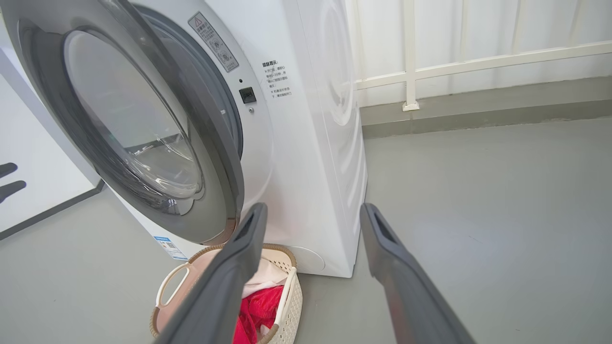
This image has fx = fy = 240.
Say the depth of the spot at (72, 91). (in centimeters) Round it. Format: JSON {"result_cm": 42}
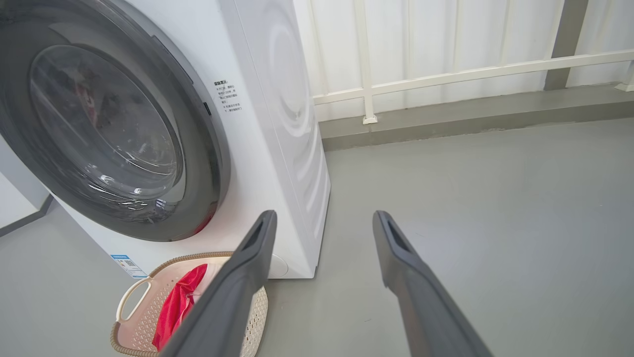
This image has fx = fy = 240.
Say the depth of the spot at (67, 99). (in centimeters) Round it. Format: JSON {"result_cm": 47}
